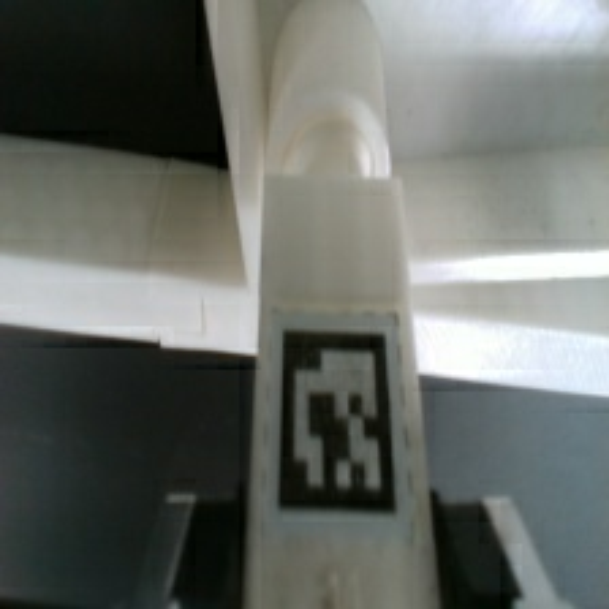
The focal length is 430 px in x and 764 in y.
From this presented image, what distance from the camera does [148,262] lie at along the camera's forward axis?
0.443ft

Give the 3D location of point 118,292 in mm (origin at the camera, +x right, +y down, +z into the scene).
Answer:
(-60, -1, 136)

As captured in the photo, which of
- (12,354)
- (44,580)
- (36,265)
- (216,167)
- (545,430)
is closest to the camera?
(36,265)

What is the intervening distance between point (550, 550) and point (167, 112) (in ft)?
1.005

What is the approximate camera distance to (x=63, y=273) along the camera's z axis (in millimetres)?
133

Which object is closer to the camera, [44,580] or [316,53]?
[316,53]

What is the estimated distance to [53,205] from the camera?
5.45 inches

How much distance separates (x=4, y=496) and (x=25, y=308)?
0.627 feet

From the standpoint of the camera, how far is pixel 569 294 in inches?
5.44

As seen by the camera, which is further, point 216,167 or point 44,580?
point 44,580

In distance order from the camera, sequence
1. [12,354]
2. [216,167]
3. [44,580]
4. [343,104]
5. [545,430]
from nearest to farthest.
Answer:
[343,104], [216,167], [12,354], [545,430], [44,580]

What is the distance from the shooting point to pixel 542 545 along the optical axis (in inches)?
11.93

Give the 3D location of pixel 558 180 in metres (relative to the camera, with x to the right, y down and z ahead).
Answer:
(0.084, -0.022, 0.145)

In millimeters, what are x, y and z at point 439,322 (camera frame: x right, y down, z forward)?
(42, 4, 140)

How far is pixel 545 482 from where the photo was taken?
25.9cm

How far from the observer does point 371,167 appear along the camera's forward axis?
9.6 centimetres

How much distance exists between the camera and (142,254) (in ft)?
0.446

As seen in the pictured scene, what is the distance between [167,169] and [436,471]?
18.4 centimetres

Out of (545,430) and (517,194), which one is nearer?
(517,194)

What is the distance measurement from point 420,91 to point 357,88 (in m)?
0.047

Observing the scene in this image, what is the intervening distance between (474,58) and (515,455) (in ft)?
0.534

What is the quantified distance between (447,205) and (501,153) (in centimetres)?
1.9

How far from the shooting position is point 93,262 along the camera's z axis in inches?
5.23
